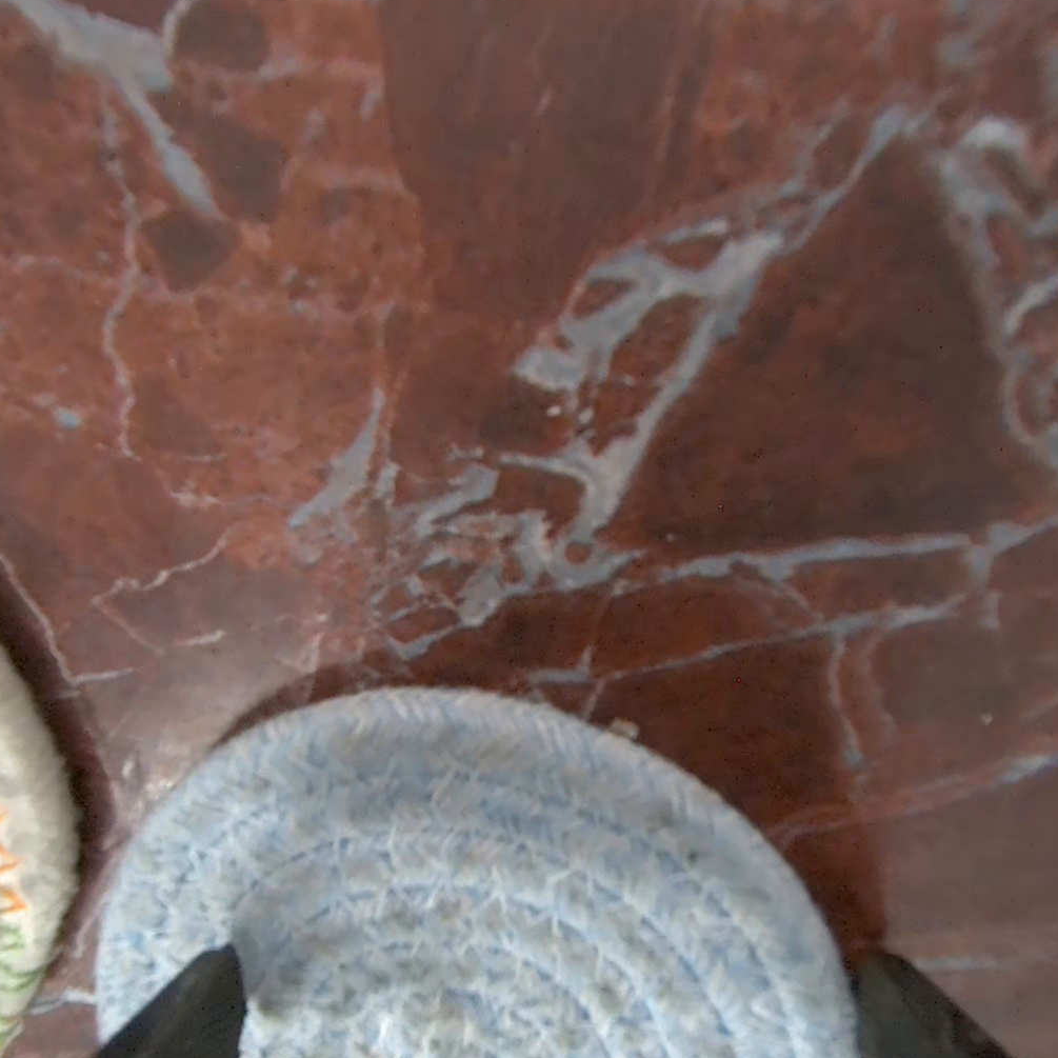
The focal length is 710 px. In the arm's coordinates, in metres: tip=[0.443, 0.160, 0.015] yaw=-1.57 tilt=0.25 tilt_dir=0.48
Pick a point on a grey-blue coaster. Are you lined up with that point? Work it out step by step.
Grey-blue coaster: pixel (482, 929)
Spot straight below the gripper: (544, 984)
Gap right in the image ≈ -0.008 m
Gap up in the image ≈ 0.009 m
Image right, in the arm's axes = (cos(yaw), sin(yaw)) = (cos(-1.57), sin(-1.57)) = (0.001, -1.000)
Image up, in the arm's axes = (-sin(yaw), cos(yaw)) = (1.000, 0.001)
Move = gap right × image right + gap up × image up = -0.008 × (0.001, -1.000) + 0.009 × (1.000, 0.001) = (0.009, 0.008) m
Target = tip + move = (0.443, 0.160) + (0.009, 0.008) = (0.452, 0.168) m
Length of the move = √(0.009² + 0.008²) = 0.012 m
Lined up (within 0.02 m)? 0.012 < 0.02, so yes
